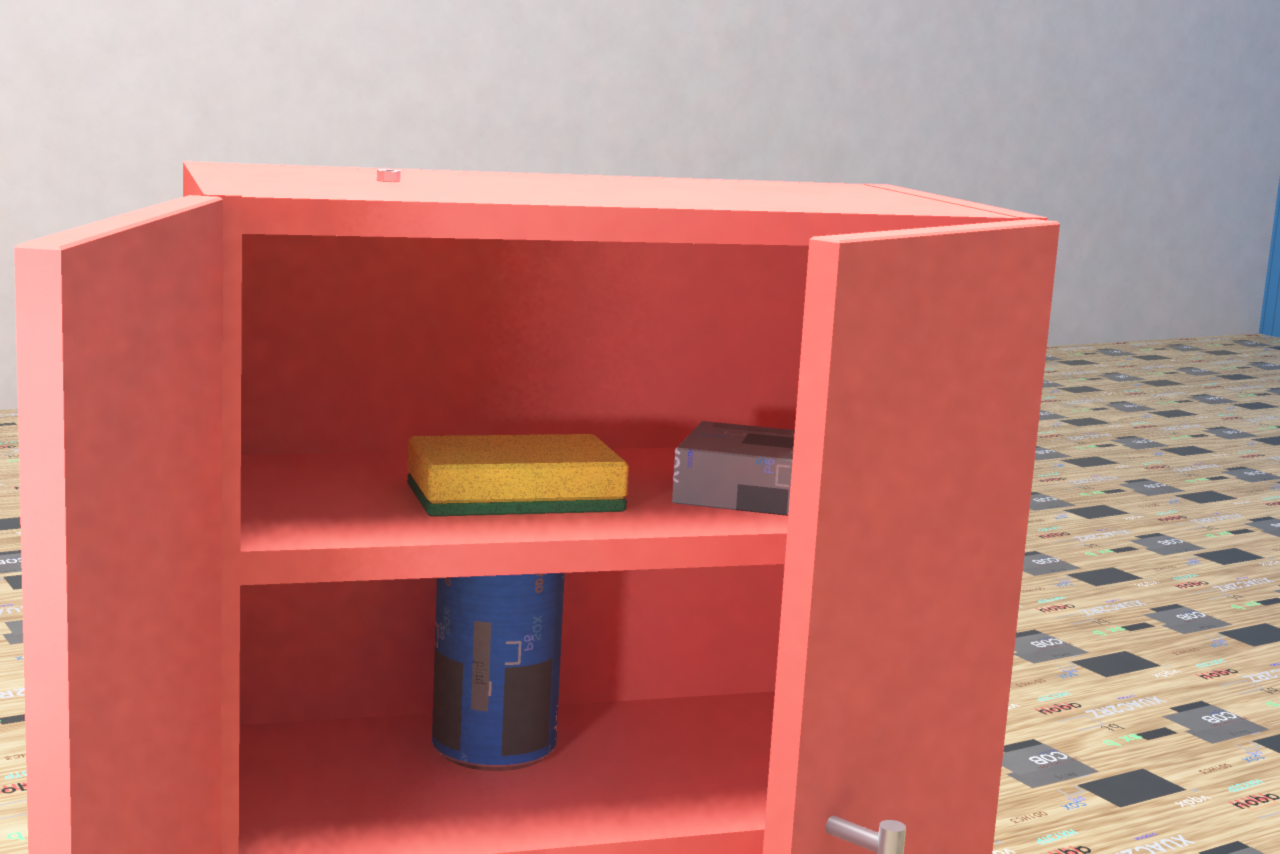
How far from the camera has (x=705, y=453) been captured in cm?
83.6

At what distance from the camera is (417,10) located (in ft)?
10.790

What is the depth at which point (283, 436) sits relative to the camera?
2.946ft

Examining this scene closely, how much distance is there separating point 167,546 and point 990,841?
44.4cm

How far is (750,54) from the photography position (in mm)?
3717

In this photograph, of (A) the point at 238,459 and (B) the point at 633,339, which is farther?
(B) the point at 633,339

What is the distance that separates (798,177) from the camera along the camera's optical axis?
151.79 inches

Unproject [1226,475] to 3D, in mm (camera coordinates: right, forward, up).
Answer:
(1044, 3057, -86)

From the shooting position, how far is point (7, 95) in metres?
2.927

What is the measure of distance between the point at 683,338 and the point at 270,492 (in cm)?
25.2

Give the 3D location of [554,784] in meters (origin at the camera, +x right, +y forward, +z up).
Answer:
(-0.043, 0.874, -0.182)

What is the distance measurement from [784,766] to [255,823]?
267 millimetres

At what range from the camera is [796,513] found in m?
0.688

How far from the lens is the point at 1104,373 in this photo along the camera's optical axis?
4.035 metres

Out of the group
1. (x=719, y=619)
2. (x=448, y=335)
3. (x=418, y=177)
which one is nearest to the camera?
(x=418, y=177)

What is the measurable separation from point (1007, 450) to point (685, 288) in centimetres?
22.6

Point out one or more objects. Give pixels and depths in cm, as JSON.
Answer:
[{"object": "can", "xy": [497, 669], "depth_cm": 86.9}, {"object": "nut", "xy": [388, 175], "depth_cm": 80.5}]

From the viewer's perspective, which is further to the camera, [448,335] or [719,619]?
[719,619]
